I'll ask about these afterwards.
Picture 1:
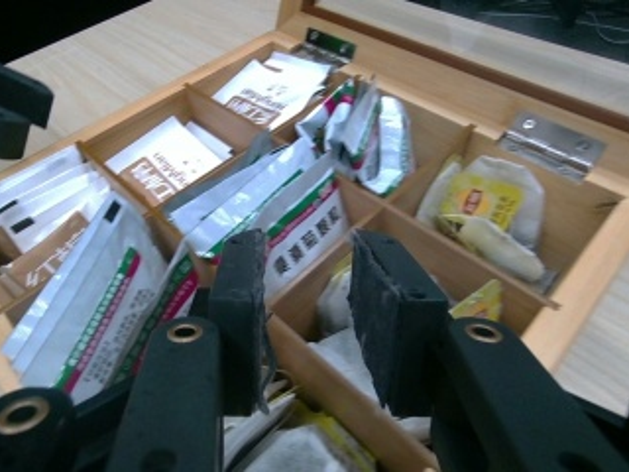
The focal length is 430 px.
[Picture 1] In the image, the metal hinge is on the right.
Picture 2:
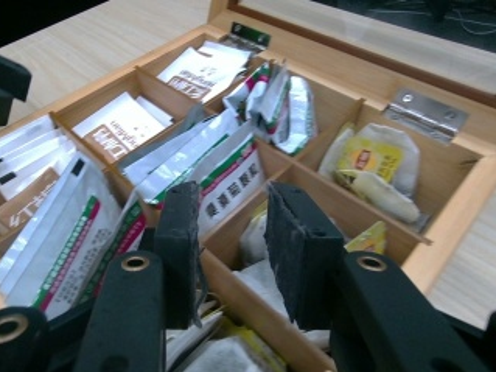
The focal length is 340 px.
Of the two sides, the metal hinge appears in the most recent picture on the right.
